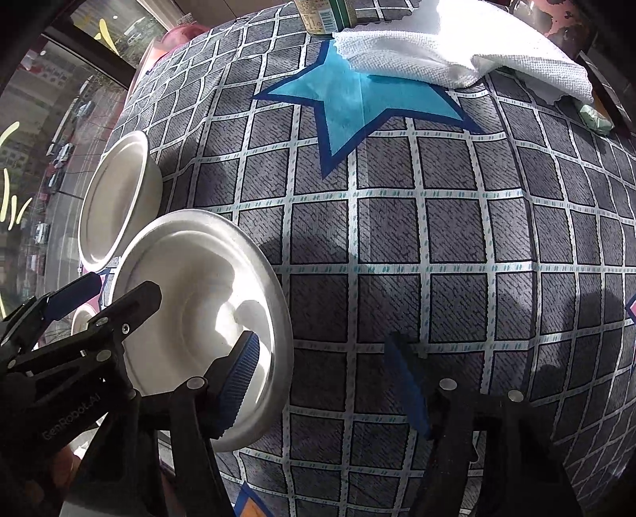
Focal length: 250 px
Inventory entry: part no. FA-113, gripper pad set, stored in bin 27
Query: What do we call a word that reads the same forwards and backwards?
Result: A word like that is called a palindrome.
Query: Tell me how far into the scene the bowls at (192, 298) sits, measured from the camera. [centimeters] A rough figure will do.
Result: Maybe 13 cm.
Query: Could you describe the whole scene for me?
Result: Black gripper jaws with blue pads reach in over a surface covered by a dark cloth with a pale grid pattern and a star. Pale, round bowls sit on the left, and a crumpled white cloth or paper towel lies near the top. A window at the upper left looks out onto a street with parked vehicles.
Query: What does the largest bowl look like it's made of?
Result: Shiny metal, probably steel
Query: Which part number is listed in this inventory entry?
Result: The part number listed is FA-113.
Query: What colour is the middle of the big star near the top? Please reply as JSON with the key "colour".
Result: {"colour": "light blue"}
